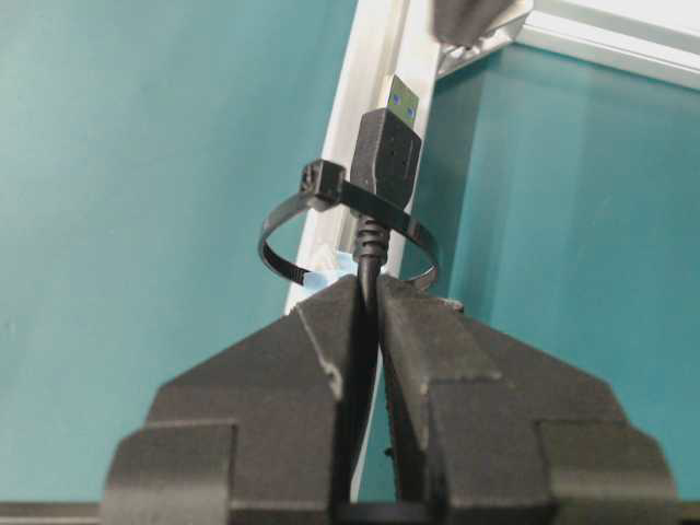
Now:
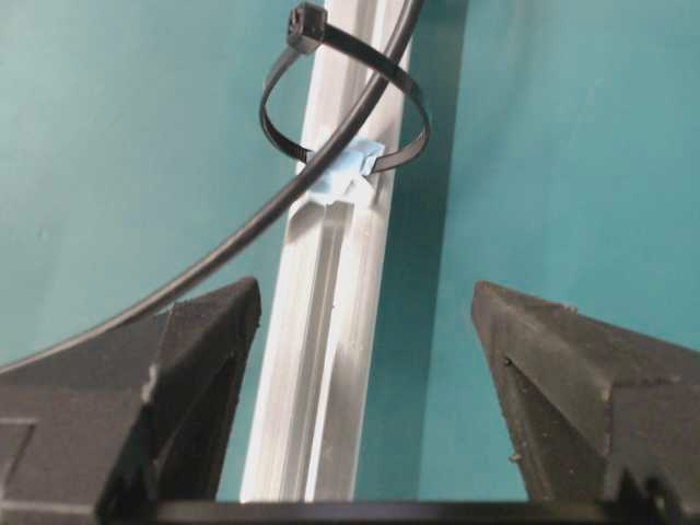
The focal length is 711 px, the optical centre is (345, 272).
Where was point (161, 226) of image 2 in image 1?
[141, 330]
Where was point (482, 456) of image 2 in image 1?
out of view
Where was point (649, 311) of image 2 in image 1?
hidden
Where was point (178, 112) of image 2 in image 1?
[168, 204]
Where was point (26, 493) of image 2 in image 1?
on the gripper
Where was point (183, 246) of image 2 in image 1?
[164, 353]
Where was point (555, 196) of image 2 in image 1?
[560, 318]
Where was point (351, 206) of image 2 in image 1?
hidden
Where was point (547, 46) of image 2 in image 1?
[558, 156]
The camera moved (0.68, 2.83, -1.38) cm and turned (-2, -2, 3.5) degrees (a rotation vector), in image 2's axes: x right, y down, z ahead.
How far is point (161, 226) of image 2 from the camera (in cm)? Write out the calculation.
Match in image 1: (141, 330)
Lens distortion: small
Without the rotation = (141, 330) rotated by (2, 2, -3.5) degrees = (171, 316)
Disparity in y = 316 - 226 = 90 px
Pixels from centre = 316 - 272 = 44 px
Depth = (focal length · move down - pixels from centre · move ahead) / disparity = (711 · 2.83 - 44 · (-1.38)) / 90 = (2012.13 - (-60.72)) / 90 = 2072.85 / 90 = 23.0 cm
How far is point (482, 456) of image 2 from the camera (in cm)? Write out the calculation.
Match in image 1: out of view, so can't triangulate
Estimated depth ≈ 21.7 cm
